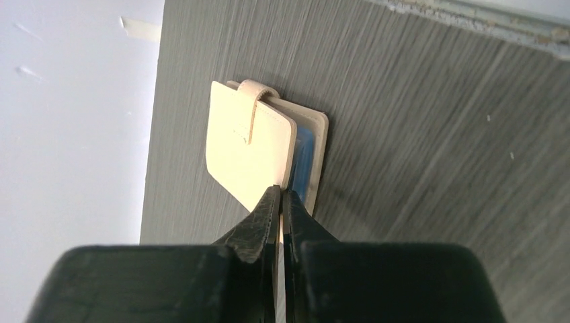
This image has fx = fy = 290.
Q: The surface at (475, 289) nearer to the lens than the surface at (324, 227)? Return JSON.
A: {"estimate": true}
